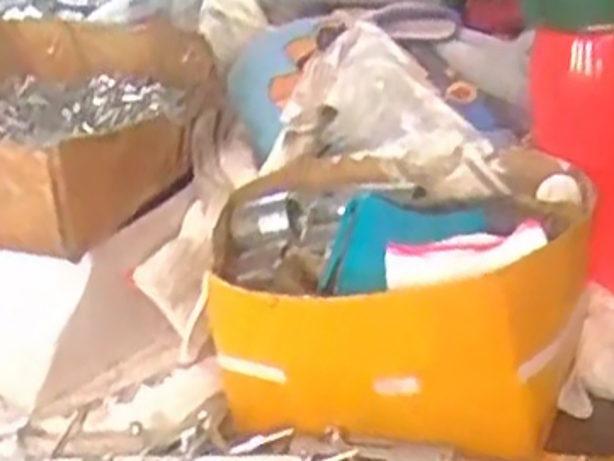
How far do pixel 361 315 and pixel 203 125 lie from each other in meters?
0.182

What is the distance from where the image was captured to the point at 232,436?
1.682 ft

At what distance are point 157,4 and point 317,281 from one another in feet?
1.186

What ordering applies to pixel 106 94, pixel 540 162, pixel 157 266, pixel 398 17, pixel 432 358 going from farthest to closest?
pixel 398 17, pixel 106 94, pixel 157 266, pixel 540 162, pixel 432 358

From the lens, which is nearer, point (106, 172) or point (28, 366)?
point (106, 172)

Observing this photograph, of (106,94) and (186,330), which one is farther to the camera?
(106,94)

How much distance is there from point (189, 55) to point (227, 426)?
23.3cm

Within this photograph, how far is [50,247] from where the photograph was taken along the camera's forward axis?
0.512m

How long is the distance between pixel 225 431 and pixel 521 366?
0.161 m

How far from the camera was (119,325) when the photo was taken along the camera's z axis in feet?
2.117

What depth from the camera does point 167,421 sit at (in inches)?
20.58

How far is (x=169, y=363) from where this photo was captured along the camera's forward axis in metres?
0.564

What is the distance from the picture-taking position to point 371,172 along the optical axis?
1.787 ft

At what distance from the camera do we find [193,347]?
0.551m

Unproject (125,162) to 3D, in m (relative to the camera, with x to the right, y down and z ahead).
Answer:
(-0.090, -0.034, 0.530)

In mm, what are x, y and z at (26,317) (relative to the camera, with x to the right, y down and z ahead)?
(-149, 47, 569)

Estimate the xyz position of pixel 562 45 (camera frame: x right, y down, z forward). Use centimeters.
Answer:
(12.5, -9.1, 50.2)

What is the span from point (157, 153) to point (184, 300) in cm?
8.0

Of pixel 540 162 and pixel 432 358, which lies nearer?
pixel 432 358

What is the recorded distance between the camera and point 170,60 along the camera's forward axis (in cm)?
63.6

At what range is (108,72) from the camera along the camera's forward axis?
0.664m

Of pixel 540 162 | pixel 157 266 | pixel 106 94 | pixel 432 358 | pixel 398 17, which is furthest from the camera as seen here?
pixel 398 17

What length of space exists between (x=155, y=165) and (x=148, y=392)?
11.8cm
